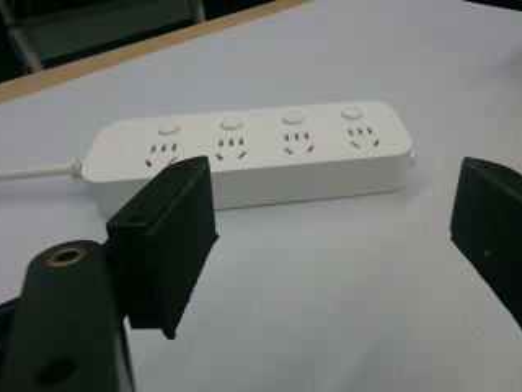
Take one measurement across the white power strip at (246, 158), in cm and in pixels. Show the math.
Physical size ≈ 20.3 cm
Opposite edges: (82, 171), (412, 145)
Size in the image = √((412 - 82)² + (171 - 145)²) = 331 px
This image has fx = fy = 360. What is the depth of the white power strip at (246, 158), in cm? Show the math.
Depth = focal length · physical size / size in the image = 360 · 20.3 / 331 = 22.1 cm
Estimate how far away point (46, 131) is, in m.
0.302
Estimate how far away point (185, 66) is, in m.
0.397
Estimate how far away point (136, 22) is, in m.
1.607
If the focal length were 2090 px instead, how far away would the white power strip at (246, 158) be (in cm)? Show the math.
Depth = focal length · physical size / size in the image = 2090 · 20.3 / 331 = 128.2 cm
